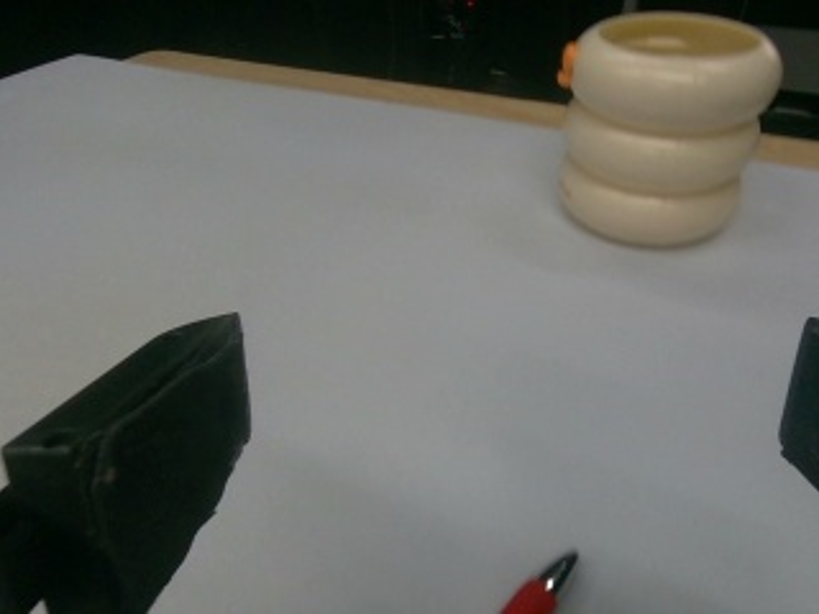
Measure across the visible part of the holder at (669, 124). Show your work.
Actual size ≈ 9.4 cm
Edges: (566, 129), (758, 129)
Size in pixels = 758 - 566 = 192 px
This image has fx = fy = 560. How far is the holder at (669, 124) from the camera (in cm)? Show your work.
Depth = focal length × actual size / size in pixels = 560 × 9.4 / 192 = 27.4 cm
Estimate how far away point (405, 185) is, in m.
0.370
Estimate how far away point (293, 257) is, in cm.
31.1
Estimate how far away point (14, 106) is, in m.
0.502
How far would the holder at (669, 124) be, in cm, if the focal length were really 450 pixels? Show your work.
Depth = focal length × actual size / size in pixels = 450 × 9.4 / 192 = 22.0 cm
